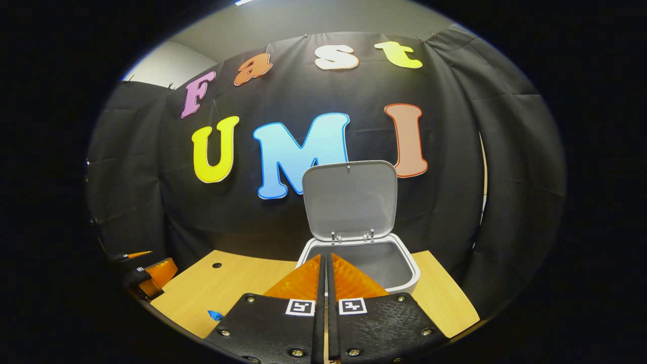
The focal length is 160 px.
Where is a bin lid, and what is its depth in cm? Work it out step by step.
Pixel: (349, 187)
Endpoints: (305, 206), (396, 195)
Span in the image = √((396 - 305)² + (206 - 195)²) = 92 px
Physical span ≈ 18.7 cm
Distance from the camera = focal length × physical span / span in the image = 160 × 18.7 / 92 = 32.5 cm
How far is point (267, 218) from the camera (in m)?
0.589
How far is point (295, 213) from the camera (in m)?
0.567
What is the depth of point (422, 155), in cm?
49.5
